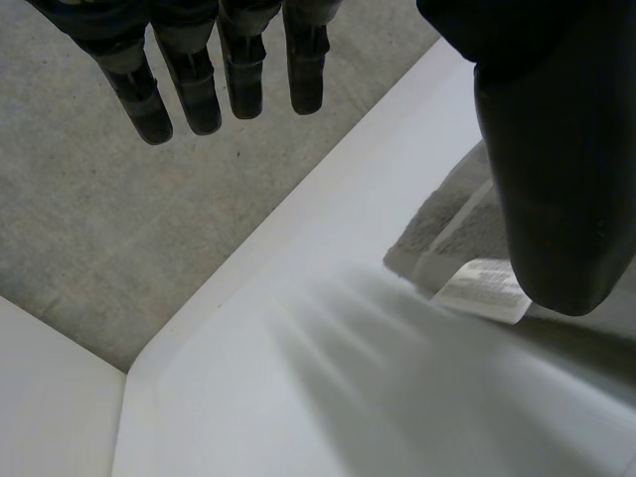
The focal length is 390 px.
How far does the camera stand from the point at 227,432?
1.010 ft

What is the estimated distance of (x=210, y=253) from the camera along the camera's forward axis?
0.603m

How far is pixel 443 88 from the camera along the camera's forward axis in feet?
1.697

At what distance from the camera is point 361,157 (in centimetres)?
53.5

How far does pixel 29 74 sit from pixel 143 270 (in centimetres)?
28.5

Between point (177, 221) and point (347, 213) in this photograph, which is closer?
point (347, 213)

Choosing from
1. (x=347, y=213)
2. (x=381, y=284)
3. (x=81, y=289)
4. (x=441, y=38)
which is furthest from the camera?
(x=441, y=38)

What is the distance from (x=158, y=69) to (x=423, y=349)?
50.4cm

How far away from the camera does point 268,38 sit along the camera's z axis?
0.575 m

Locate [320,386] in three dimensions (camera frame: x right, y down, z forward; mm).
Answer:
(1, 102, 275)

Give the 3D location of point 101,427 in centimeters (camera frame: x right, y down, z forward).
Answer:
(-24.4, 20.9, 43.4)

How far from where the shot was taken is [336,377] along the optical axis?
271 millimetres

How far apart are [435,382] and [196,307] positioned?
0.413 m

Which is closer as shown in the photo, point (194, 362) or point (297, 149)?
point (194, 362)

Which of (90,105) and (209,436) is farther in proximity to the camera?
(90,105)

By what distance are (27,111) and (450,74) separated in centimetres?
55.5

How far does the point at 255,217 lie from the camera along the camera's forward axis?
618 mm

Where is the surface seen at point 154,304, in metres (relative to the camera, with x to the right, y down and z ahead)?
(-0.248, 0.095, 0.586)

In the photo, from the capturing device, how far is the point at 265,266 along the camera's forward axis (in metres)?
0.484

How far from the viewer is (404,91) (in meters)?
0.606

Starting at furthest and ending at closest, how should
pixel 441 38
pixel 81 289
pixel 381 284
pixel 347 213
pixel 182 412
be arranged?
pixel 441 38 > pixel 81 289 > pixel 347 213 > pixel 182 412 > pixel 381 284

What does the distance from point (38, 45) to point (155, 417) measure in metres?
0.465

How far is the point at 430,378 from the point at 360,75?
549 mm
